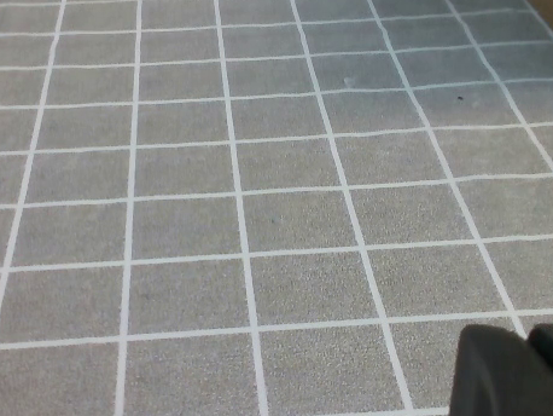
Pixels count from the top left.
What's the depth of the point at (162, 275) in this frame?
293 mm
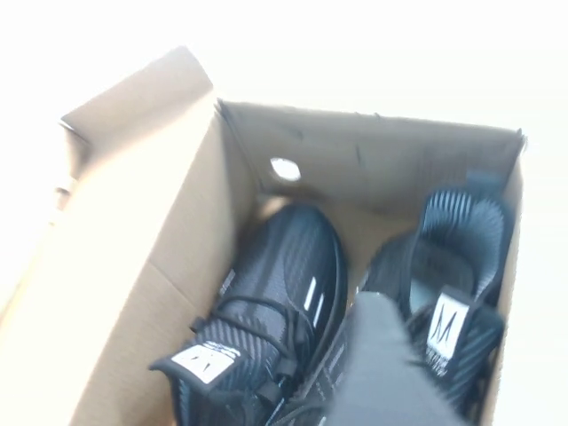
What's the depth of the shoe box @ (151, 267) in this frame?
365 mm
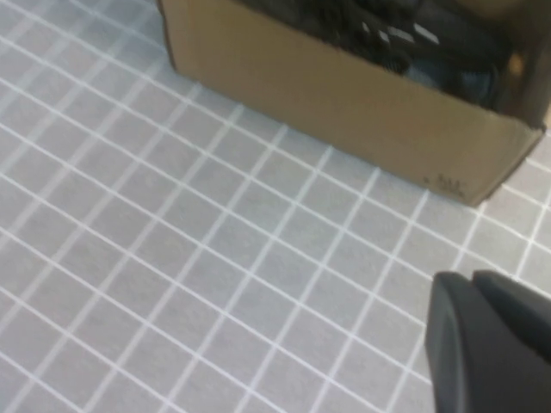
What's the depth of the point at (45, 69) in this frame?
517 mm
